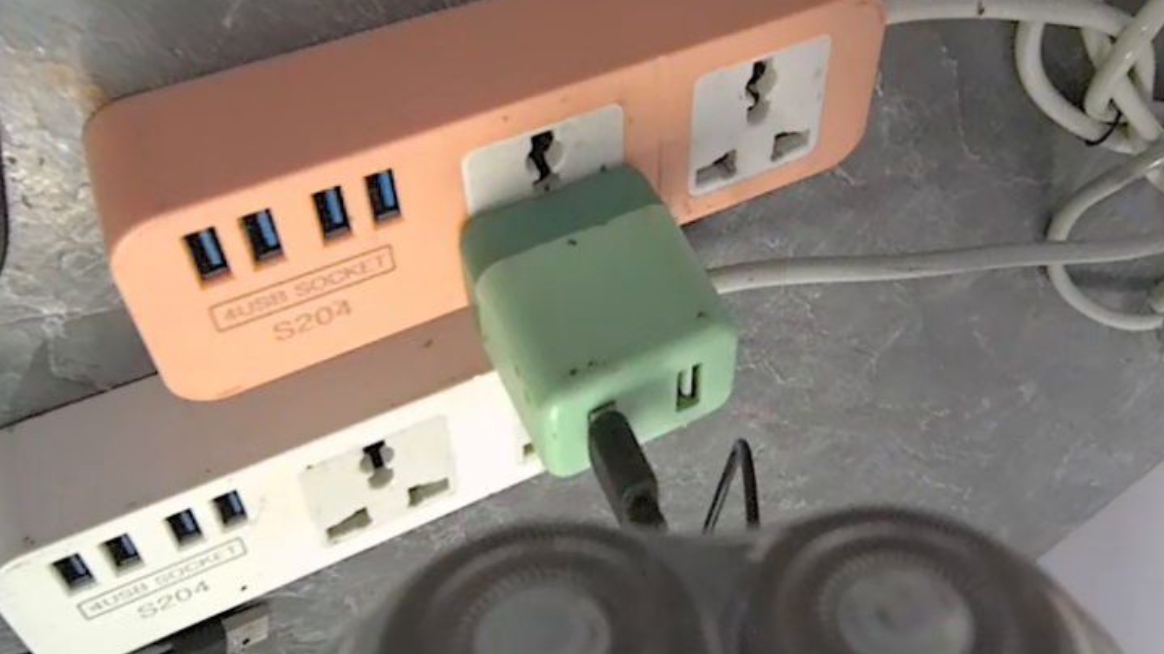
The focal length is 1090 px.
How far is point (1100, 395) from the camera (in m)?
0.557
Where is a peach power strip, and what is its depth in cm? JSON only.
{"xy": [290, 183], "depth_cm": 18.8}
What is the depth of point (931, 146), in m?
0.333
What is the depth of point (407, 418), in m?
0.244
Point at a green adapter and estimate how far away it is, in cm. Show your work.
Position in the image: (603, 318)
Opposite edges: (544, 194), (658, 437)
Span in pixels = √((658 − 544)² + (437 − 194)²) = 268 px
Actual span ≈ 4.9 cm
Depth = focal length × actual span ÷ span in pixels = 1090 × 4.9 ÷ 268 = 19.9 cm
